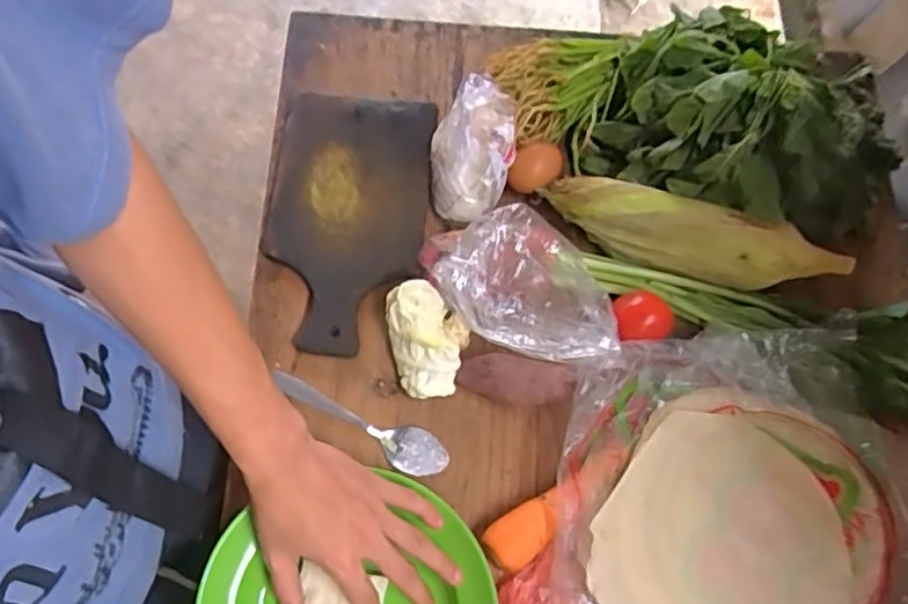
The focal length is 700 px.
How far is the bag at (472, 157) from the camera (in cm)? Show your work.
Opposite edges: (489, 77), (450, 222)
Real span across the view ≈ 12.6 cm
Apparent span = sqrt((489 - 450)^2 + (222 - 77)^2) = 150 px
Depth = focal length * real span / apparent span = 700 * 12.6 / 150 = 58.8 cm
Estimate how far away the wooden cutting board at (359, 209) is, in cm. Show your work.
Opposite edges: (364, 99), (324, 355)
Real span across the view ≈ 23.0 cm
Apparent span = sqrt((364 - 324)^2 + (355 - 99)^2) = 259 px
Depth = focal length * real span / apparent span = 700 * 23.0 / 259 = 62.2 cm
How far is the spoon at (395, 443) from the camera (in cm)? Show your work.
Opposite edges: (277, 386), (450, 458)
Real span across the view ≈ 15.3 cm
Apparent span = sqrt((450 - 277)^2 + (458 - 386)^2) = 187 px
Depth = focal length * real span / apparent span = 700 * 15.3 / 187 = 57.3 cm
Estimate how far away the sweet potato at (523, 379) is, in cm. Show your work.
Opposite edges: (460, 367), (571, 391)
Real span across the view ≈ 9.3 cm
Apparent span = sqrt((571 - 460)^2 + (391 - 367)^2) = 114 px
Depth = focal length * real span / apparent span = 700 * 9.3 / 114 = 57.1 cm
